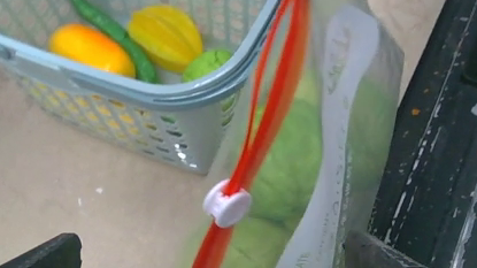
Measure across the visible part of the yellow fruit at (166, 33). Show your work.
Real span ≈ 5.8 cm
Endpoints: (147, 53), (185, 15)
Apparent span = √((185 - 147)² + (53 - 15)²) = 54 px
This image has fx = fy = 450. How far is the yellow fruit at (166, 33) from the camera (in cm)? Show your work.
Distance from the camera = focal length × real span / apparent span = 450 × 5.8 / 54 = 48.3 cm
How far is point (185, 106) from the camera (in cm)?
28.4
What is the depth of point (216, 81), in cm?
28.2
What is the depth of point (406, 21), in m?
0.522
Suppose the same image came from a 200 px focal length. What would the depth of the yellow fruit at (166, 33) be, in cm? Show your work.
Distance from the camera = focal length × real span / apparent span = 200 × 5.8 / 54 = 21.5 cm
